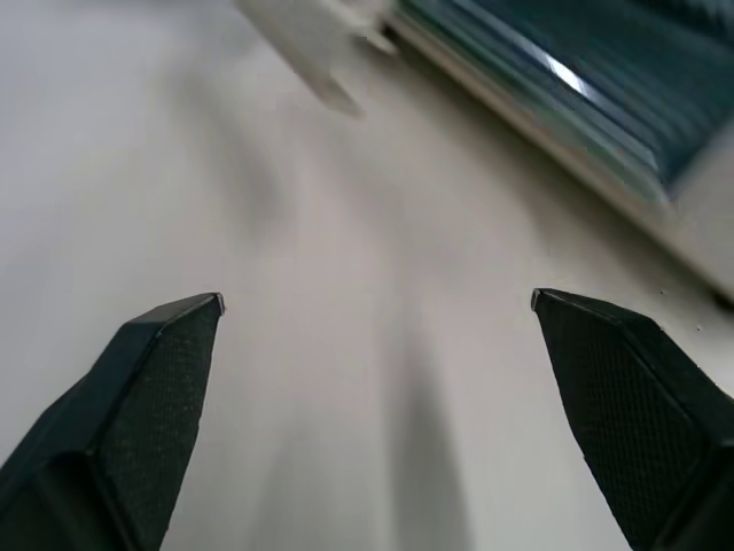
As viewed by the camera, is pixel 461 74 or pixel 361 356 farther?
pixel 461 74

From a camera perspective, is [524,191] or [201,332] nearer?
[201,332]

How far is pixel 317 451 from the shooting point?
12.8 centimetres

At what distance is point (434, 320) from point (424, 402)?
33 mm

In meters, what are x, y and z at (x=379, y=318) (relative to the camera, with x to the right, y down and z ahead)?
(0.007, 0.016, 0.165)

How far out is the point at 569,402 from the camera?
0.089 metres

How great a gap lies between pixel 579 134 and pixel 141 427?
20.4 centimetres

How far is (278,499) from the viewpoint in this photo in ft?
0.380

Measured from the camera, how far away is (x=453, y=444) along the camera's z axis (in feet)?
0.446

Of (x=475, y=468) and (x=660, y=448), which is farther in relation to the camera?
(x=475, y=468)

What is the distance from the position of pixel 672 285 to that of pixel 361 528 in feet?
0.570

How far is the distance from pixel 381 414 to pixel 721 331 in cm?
15.2

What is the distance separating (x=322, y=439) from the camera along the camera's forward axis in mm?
131

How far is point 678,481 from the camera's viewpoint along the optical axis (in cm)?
6.1

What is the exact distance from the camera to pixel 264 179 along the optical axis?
0.207 m

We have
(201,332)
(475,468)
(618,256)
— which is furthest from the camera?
(618,256)

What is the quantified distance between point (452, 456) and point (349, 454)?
31mm

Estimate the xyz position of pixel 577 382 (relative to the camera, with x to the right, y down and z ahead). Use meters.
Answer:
(0.041, 0.020, 0.085)

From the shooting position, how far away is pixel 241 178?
206 mm

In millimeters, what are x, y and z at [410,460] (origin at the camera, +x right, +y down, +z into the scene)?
(14, 54, 132)

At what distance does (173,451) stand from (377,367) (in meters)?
0.084

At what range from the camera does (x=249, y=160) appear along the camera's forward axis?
0.705ft

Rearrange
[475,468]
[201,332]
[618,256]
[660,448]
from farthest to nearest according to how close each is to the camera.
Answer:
[618,256], [475,468], [201,332], [660,448]
